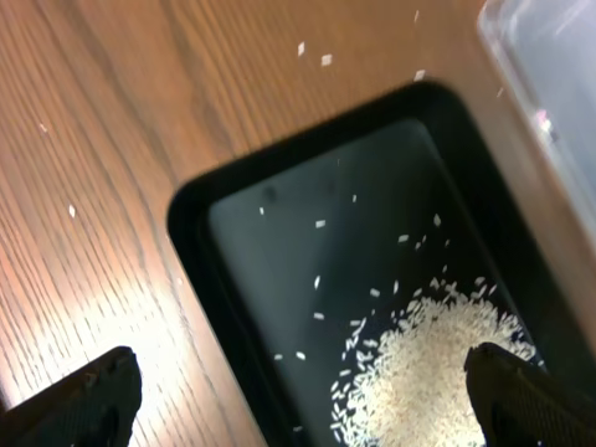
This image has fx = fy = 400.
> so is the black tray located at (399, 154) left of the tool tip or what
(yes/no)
No
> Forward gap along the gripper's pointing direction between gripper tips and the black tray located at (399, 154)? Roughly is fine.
0.19 meters
